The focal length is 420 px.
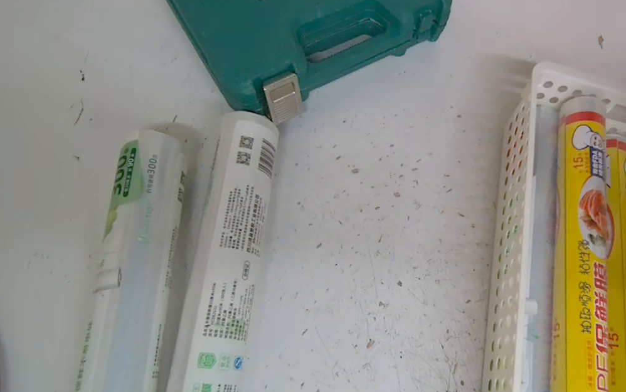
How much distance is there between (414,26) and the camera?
413mm

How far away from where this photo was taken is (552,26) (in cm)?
48.3

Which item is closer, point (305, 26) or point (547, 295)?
point (547, 295)

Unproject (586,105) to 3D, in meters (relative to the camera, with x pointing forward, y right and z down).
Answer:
(0.351, 0.252, -0.078)

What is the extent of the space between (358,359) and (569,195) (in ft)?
0.721

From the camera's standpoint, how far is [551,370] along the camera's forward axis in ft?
0.933

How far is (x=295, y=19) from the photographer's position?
396 mm

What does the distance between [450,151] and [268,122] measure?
0.180m

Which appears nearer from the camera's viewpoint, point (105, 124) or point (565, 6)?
point (105, 124)

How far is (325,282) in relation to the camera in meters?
0.362

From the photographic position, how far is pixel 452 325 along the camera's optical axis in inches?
13.71

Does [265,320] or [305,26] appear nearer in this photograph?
[265,320]

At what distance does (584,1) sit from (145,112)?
533mm

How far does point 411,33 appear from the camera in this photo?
1.362ft

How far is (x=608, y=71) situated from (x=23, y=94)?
23.82 inches

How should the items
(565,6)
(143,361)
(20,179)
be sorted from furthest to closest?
(565,6) → (20,179) → (143,361)

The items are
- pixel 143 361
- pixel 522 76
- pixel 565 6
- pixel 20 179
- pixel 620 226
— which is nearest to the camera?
pixel 143 361

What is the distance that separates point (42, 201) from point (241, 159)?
0.165 m

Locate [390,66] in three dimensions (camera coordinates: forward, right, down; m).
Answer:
(0.450, 0.086, -0.128)

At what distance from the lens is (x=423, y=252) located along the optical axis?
37.3 cm

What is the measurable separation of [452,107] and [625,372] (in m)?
0.283

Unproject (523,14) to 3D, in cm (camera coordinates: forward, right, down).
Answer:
(48.8, 26.0, -20.8)

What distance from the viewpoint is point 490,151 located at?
0.414m
